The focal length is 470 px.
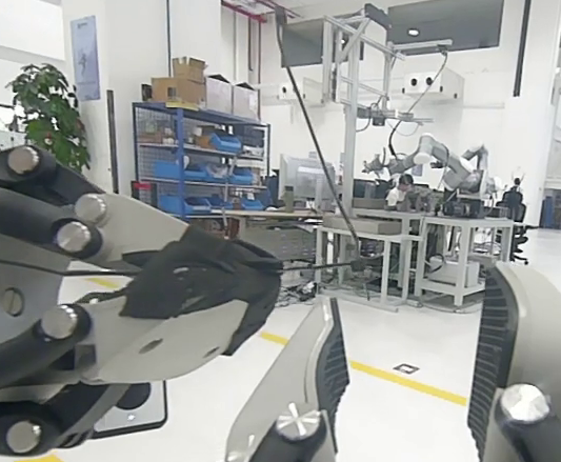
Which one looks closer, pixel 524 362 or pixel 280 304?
pixel 524 362

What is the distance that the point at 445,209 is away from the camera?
406.2 cm

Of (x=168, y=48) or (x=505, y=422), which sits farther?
(x=168, y=48)

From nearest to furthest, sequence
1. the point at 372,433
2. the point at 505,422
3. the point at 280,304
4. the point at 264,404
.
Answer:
1. the point at 505,422
2. the point at 264,404
3. the point at 372,433
4. the point at 280,304

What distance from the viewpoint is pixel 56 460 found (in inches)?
72.42

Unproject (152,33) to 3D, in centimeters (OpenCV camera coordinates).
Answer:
(-114.4, -190.2, 554.5)

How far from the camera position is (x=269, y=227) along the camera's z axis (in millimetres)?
4713

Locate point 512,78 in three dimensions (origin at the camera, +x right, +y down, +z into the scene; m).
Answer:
(3.279, -2.164, 6.364)

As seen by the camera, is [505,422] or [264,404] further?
[264,404]

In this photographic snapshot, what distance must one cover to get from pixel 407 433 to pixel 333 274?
278.6 centimetres

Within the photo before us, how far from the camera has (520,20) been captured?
6.300m

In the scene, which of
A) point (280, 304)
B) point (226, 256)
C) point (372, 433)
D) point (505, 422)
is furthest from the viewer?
point (280, 304)

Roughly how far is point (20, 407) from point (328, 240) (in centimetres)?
451.5

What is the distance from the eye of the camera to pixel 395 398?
2.220 m

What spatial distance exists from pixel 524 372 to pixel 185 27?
6062mm

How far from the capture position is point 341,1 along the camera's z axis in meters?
7.830

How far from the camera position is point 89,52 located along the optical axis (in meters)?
5.553

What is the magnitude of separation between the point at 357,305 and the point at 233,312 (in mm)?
3912

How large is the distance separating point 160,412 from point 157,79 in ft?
18.417

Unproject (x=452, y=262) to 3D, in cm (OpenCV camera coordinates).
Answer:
(155.2, 28.8, 401.9)

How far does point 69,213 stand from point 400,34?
823.2cm

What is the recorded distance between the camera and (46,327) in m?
0.131

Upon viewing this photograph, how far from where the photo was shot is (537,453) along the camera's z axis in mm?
65
